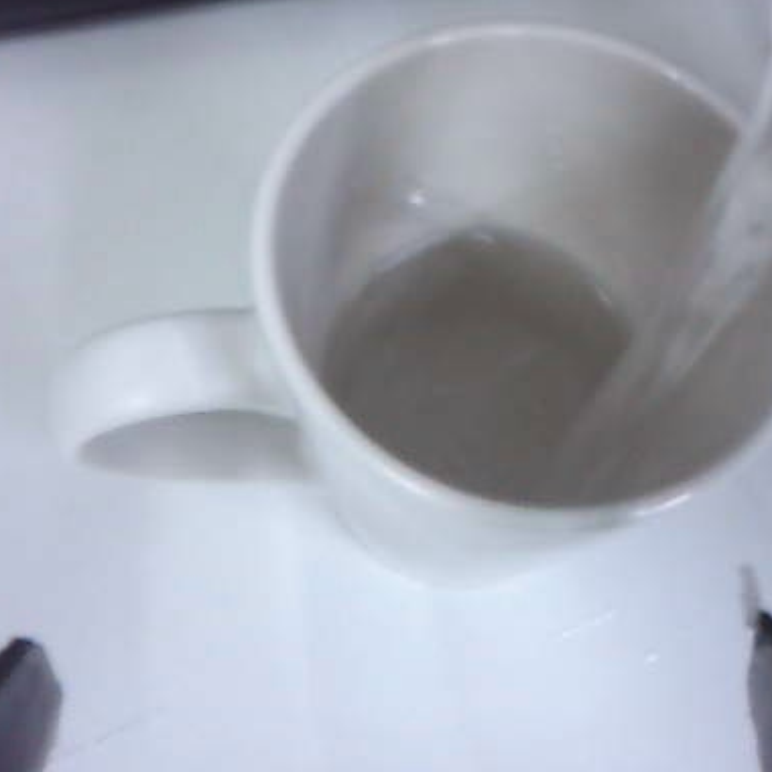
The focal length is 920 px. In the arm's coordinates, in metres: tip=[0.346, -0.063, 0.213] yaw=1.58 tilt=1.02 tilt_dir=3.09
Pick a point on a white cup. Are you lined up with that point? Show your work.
White cup: at (561, 137)
Spot straight below the gripper: (370, 737)
Offset right in the image: about 0.026 m
Offset up in the image: about 0.094 m
Image right, in the arm's axes = (cos(yaw), sin(yaw)) = (cos(1.58), sin(1.58)) = (-0.009, 1.000)
Image up, in the arm's axes = (-sin(yaw), cos(yaw)) = (-1.000, -0.009)
Move = offset right * image right + offset up * image up = 0.026 * (-0.009, 1.000) + 0.094 * (-1.000, -0.009) = (-0.094, 0.025) m
Goal = tip + move = (0.346, -0.063) + (-0.094, 0.025) = (0.252, -0.038) m
Length of the move = sqrt((-0.094)^2 + 0.025^2) = 0.097 m
Lined up (within 0.02 m)? 0.097 >= 0.02, so no
